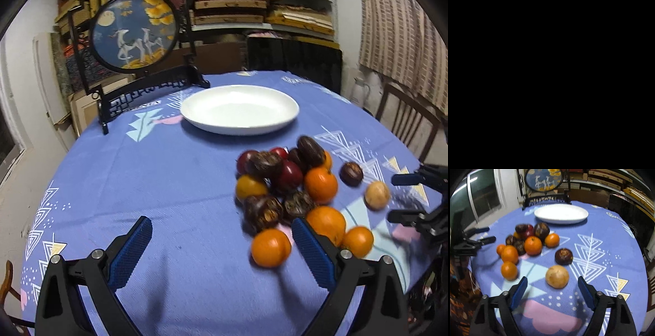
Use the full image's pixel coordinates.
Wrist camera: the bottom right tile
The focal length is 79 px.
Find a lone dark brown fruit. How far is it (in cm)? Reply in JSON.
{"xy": [563, 256], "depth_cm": 16.4}
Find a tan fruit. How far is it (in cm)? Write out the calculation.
Location: (557, 276)
Opposite edges: (552, 286), (563, 266)
Apparent span = sqrt((563 - 552)**2 + (286 - 266)**2) = 23 px
Physical span ~ 3.9 cm
Distance from the camera = focal length * physical span / apparent span = 79 * 3.9 / 23 = 13.4 cm
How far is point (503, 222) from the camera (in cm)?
39.2
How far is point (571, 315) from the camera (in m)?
0.100
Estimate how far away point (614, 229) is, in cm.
26.4
